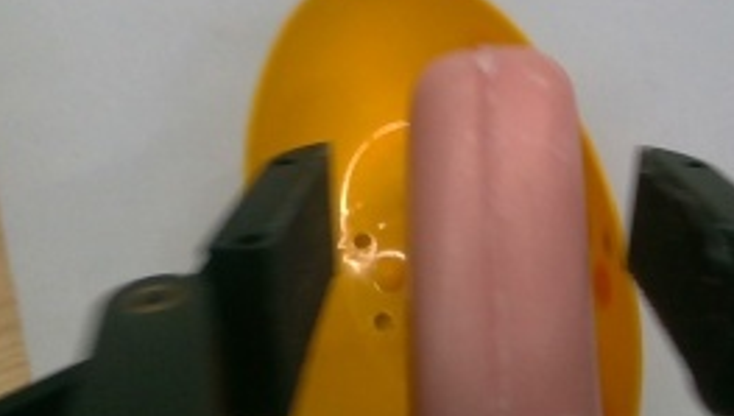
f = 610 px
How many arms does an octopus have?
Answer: Eight arms.
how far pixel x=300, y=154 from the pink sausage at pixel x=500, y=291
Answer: Somewhere around 41 mm.
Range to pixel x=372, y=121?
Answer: It's 153 mm away.
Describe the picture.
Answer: A close-up shows a pink sausage on a shiny orange-yellow dish over a white surface, with dark gripper fingers on both sides.
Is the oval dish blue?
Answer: No, it's orange-yellow.
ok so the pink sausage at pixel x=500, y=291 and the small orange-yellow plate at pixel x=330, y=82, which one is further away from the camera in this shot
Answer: It would be the small orange-yellow plate.
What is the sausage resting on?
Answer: The sausage is on an orange-yellow oval dish.
